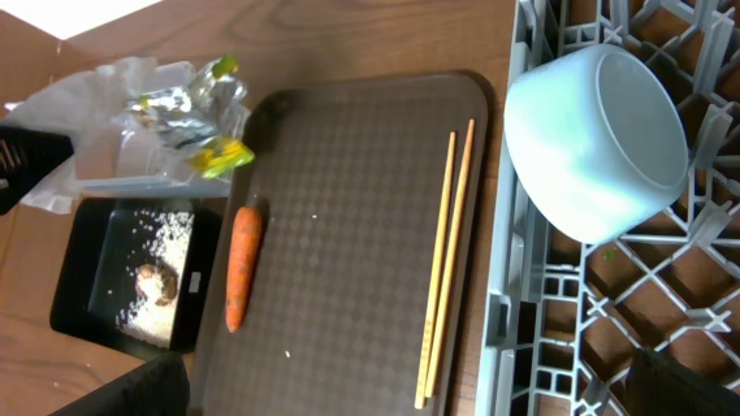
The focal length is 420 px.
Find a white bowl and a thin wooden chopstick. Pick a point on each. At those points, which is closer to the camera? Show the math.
White bowl: pixel (593, 125), depth: about 20.7 cm
Thin wooden chopstick: pixel (470, 137), depth: about 37.1 cm
Compare the depths: 20.7 < 37.1
Answer: white bowl
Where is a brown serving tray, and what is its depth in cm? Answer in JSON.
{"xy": [304, 381], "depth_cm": 40.8}
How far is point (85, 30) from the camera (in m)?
0.800
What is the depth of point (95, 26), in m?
0.782
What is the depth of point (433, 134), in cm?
39.4
